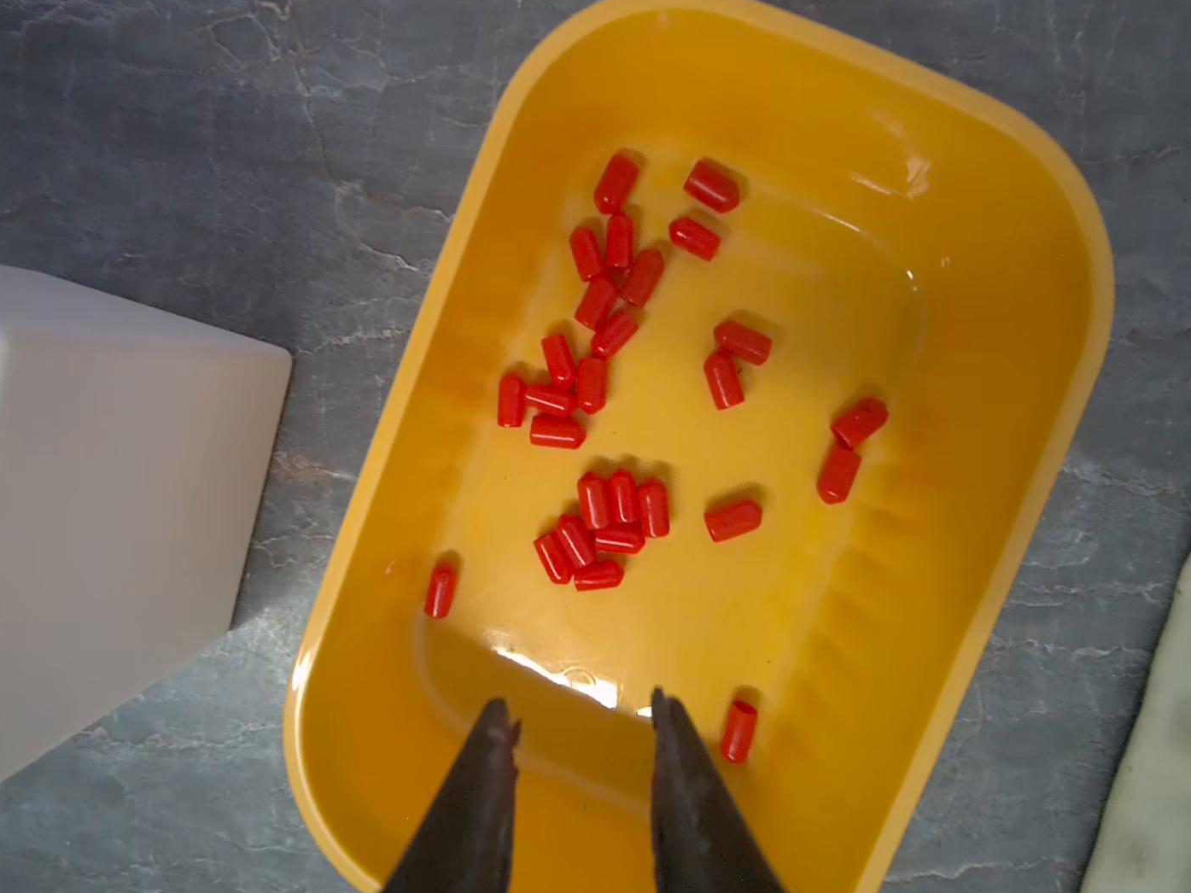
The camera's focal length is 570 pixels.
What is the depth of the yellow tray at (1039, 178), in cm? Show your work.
Real size ~ 16.8 cm
Edge pixels: (394, 384), (1000, 608)
Apparent size = sqrt((1000 - 394)**2 + (608 - 384)**2) = 646 px
Distance from the camera = focal length * real size / apparent size = 570 * 16.8 / 646 = 14.8 cm
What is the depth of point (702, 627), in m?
0.214
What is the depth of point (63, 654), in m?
0.149
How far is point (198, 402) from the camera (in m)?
0.175
